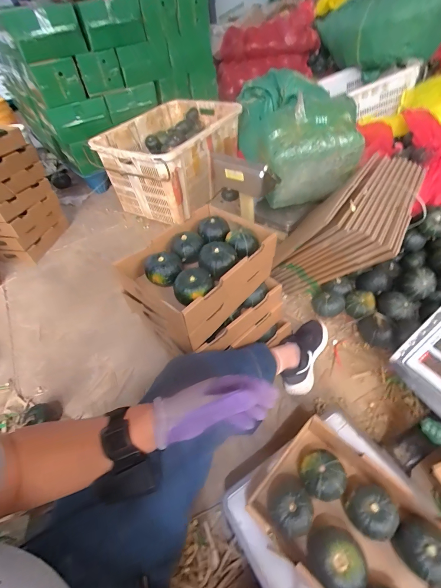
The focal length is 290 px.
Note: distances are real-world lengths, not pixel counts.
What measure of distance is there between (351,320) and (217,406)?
715 millimetres

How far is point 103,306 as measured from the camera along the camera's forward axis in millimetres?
1058

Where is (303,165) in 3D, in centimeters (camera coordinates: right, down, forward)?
(29.7, -45.9, 102.2)

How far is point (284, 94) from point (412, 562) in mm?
1889

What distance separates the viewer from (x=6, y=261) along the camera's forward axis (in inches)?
49.20

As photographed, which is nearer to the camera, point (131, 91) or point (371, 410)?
point (371, 410)

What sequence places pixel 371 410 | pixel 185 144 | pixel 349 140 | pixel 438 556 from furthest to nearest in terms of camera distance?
1. pixel 185 144
2. pixel 349 140
3. pixel 371 410
4. pixel 438 556

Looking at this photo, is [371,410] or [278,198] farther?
[278,198]

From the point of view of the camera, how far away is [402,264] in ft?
3.29

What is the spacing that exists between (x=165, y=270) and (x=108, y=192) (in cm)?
112.9

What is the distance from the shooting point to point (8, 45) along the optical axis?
42.59 inches

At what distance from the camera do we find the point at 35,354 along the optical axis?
994mm

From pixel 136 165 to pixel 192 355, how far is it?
0.91 m

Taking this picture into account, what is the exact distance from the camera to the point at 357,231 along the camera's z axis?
77.0cm

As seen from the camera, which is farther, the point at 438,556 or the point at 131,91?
the point at 131,91

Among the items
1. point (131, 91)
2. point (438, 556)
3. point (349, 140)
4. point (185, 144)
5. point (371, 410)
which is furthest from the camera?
point (131, 91)

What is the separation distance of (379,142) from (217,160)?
2.408 feet

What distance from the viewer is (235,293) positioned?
2.084 ft

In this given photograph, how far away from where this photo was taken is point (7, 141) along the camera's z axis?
1.04 meters

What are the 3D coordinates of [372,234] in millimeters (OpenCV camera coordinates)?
(402, -159, 758)

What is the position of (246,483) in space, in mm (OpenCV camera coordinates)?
(53, 384, 580)

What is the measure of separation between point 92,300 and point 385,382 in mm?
1004

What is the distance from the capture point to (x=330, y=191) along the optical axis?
3.835ft
